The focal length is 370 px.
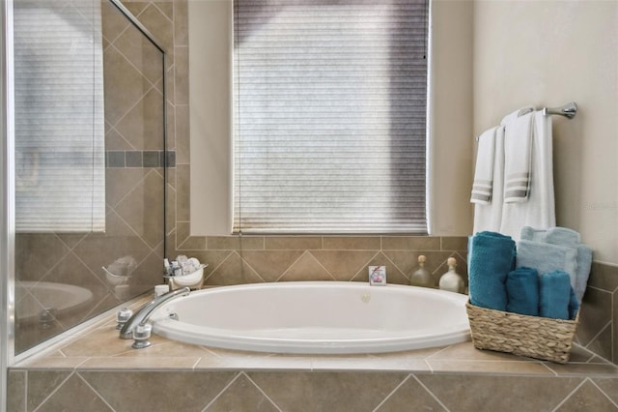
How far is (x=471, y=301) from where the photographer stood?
117 cm

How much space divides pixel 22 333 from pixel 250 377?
715 millimetres

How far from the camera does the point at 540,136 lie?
1.35m

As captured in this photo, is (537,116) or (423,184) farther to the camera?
(423,184)

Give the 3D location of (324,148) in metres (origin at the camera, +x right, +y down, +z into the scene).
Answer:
(0.09, -0.32, 2.08)

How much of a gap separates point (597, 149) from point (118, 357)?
5.17 ft

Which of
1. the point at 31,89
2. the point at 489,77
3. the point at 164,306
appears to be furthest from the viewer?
the point at 489,77

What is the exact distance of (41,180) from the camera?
1.22 meters

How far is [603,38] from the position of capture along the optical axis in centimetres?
113

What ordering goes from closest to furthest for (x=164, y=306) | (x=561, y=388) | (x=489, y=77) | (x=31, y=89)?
(x=561, y=388) < (x=31, y=89) < (x=164, y=306) < (x=489, y=77)

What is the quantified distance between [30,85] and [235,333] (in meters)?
1.01

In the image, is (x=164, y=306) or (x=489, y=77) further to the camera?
(x=489, y=77)

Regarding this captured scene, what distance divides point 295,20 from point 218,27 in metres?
0.43

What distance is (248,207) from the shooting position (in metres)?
2.09

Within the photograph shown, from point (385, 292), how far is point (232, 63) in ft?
4.86

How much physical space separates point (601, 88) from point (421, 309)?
114 cm

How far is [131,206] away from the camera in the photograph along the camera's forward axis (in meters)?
1.77

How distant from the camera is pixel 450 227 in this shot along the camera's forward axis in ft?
6.76

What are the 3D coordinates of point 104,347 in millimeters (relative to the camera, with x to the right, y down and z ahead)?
(-638, 442, 1170)

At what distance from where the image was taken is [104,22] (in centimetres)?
154

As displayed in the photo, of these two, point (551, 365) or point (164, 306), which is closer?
point (551, 365)

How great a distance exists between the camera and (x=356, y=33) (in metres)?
2.06

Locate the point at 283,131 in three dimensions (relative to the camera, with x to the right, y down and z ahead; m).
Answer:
(-0.14, -0.42, 2.08)
